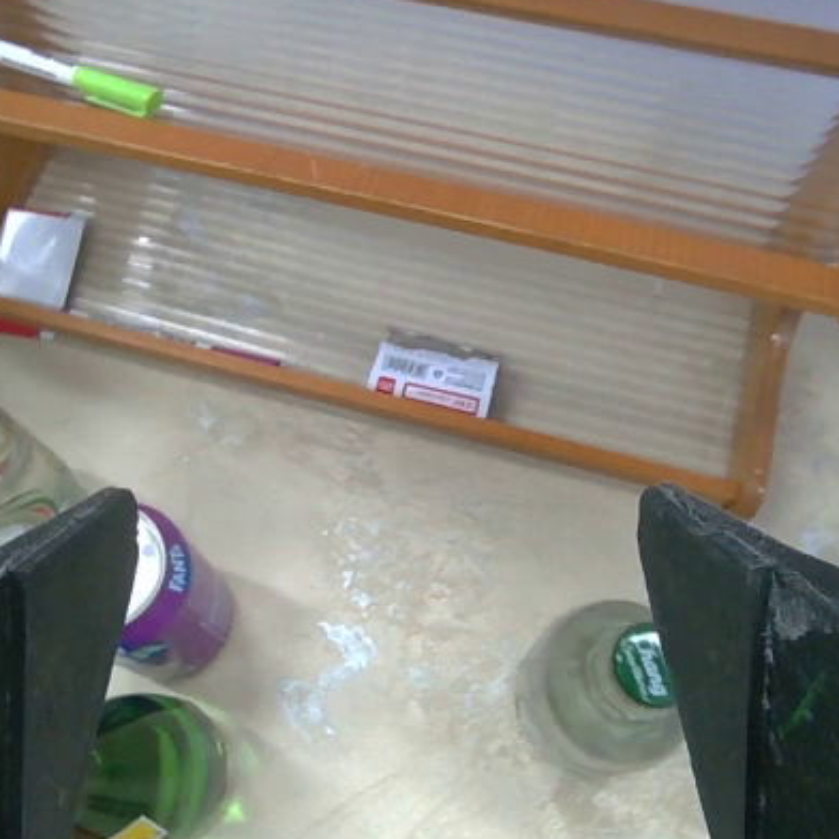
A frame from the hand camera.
Query: At what distance from the camera does the wooden rack at (752, 212) appear in inches?
Result: 17.8 in
Query: how far is the purple can at (180, 608) off the gripper centerline, left or right in inches?
Result: left: 3.5 in
Query: What forward advance puts the fingertips level with the purple can at (180, 608) in inches?
Result: 3.0 in
